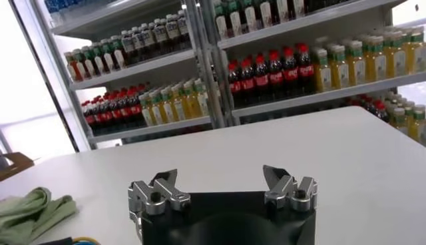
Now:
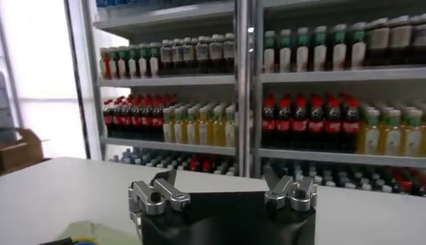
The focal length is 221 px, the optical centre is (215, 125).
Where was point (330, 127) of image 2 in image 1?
[289, 75]
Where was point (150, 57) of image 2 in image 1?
[113, 50]
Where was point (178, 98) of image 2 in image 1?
[150, 85]
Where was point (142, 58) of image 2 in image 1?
[106, 53]
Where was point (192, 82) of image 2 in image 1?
[158, 65]
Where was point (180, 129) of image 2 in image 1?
[158, 111]
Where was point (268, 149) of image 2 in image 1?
[240, 109]
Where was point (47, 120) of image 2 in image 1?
[33, 139]
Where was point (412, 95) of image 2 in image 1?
[358, 31]
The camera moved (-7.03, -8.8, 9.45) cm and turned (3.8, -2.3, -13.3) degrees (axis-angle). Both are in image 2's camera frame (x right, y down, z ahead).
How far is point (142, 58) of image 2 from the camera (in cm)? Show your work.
In image 1: (106, 53)
Lens distortion: small
Without the rotation = (106, 53) rotated by (-3.8, 2.3, 13.3) degrees = (136, 49)
Parallax in y = 49 - 58 = -9 px, too small to triangulate
Depth ~ 124.6 cm
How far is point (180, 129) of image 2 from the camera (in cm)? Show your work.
In image 1: (158, 111)
Lens distortion: small
Without the rotation = (158, 111) rotated by (-3.8, 2.3, 13.3) degrees = (170, 114)
Parallax in y = 114 - 129 = -15 px
Pixels from centre = 114 - 125 = -11 px
Depth = (focal length * move down - pixels from centre * move ahead) / parallax = (221 * (-8.8) - (-11) * 9.45) / (-15) = (-1944.8 - (-103.95)) / (-15) = -1840.85 / (-15) = 122.7 cm
